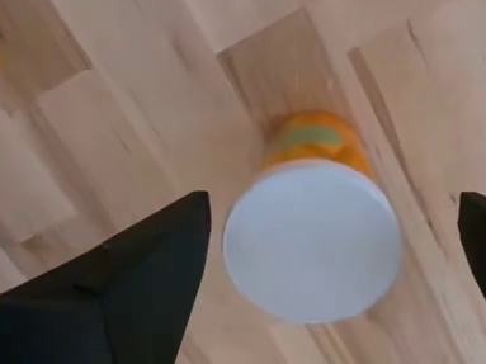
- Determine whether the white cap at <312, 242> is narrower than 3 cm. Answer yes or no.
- no
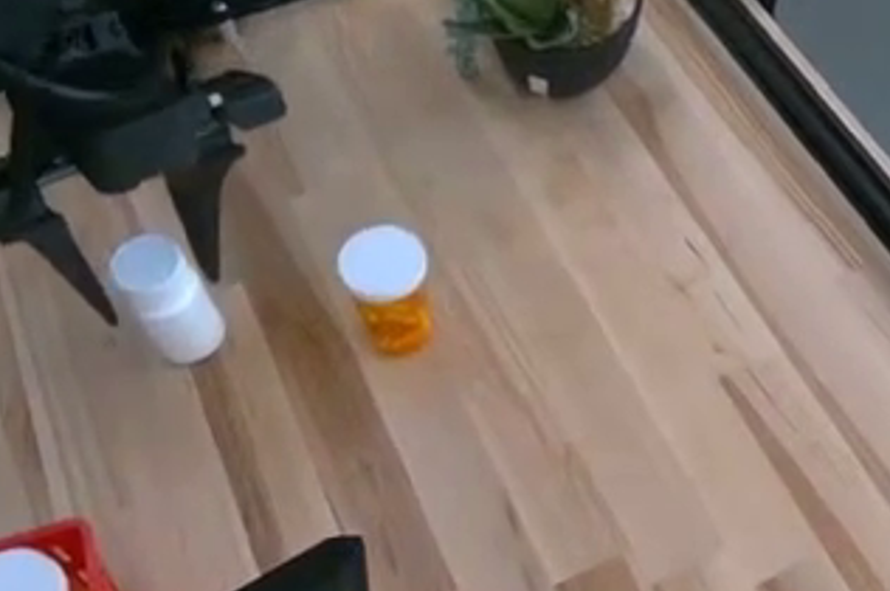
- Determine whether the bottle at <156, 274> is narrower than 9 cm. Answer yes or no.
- yes
